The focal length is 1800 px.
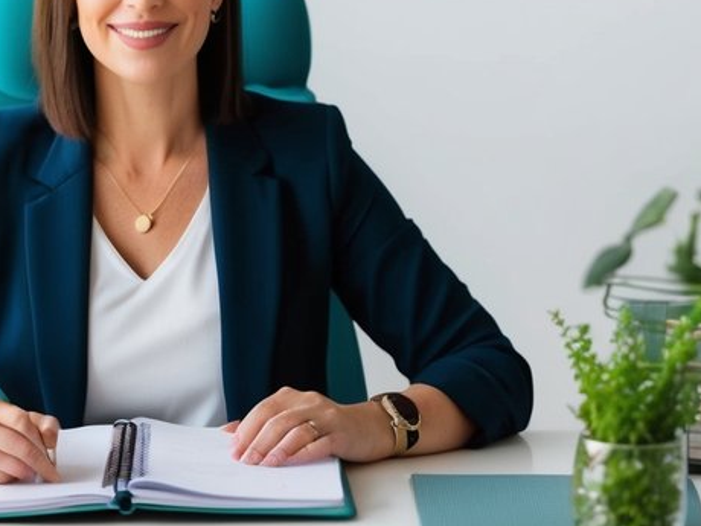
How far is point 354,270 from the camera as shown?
75.9 inches

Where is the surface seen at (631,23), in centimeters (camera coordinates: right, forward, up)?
(54, 353, 46)

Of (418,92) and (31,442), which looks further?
(418,92)

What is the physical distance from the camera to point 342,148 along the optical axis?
194 cm

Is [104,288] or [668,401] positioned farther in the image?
[104,288]

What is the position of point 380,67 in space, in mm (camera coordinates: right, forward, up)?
(58, 3492, 376)

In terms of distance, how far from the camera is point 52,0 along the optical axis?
1879 millimetres

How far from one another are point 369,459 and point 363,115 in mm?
1914

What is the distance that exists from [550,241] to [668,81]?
0.38 metres

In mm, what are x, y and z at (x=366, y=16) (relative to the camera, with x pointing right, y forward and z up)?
(32, 3471, 475)

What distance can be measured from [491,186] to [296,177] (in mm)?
1689

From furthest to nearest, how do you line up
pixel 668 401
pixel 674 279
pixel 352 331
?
1. pixel 674 279
2. pixel 352 331
3. pixel 668 401

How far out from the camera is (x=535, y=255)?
11.8 ft

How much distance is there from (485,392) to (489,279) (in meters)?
1.86

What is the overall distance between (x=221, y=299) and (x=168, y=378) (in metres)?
0.10

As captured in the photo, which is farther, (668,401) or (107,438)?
(107,438)

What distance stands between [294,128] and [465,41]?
5.30 feet

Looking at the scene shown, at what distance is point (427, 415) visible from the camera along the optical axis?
1699mm

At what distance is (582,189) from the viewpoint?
3.58 m

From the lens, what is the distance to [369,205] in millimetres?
1932

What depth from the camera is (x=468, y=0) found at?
11.4ft

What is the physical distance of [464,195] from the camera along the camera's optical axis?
140 inches

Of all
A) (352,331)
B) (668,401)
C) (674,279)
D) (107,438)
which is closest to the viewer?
(668,401)
